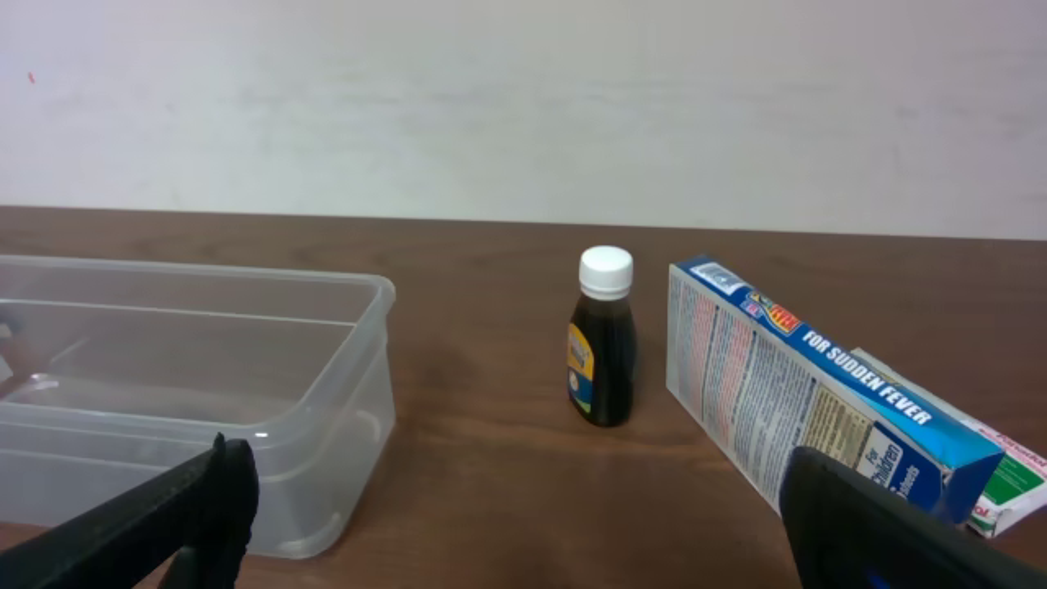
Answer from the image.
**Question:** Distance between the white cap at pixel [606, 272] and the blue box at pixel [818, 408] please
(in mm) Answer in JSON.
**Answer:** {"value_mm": 119}

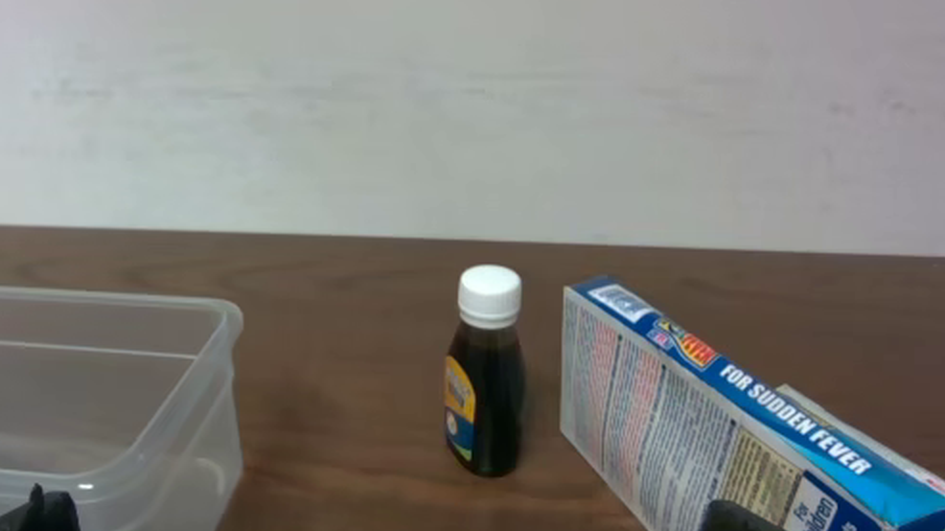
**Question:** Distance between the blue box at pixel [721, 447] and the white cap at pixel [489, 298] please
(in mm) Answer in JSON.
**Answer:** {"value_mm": 113}

